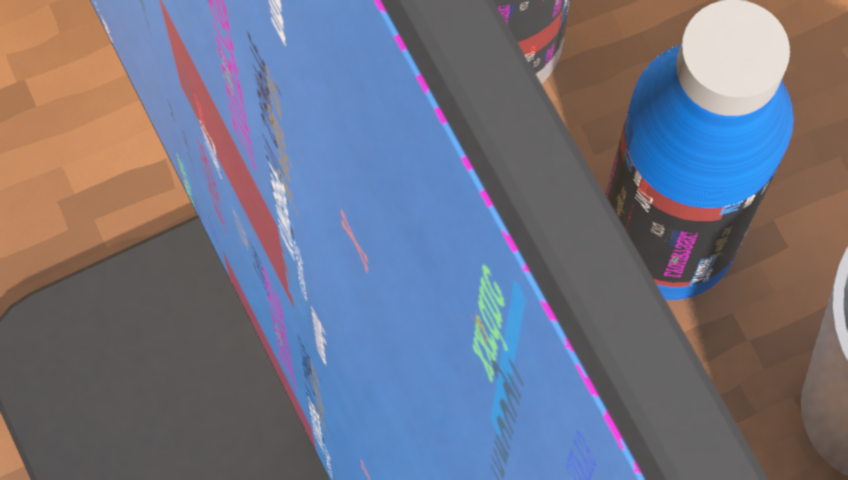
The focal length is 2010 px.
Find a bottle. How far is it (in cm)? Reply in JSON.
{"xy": [703, 145], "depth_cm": 58.3}
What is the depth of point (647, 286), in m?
0.180
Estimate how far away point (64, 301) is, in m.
0.684
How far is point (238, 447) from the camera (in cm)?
66.8
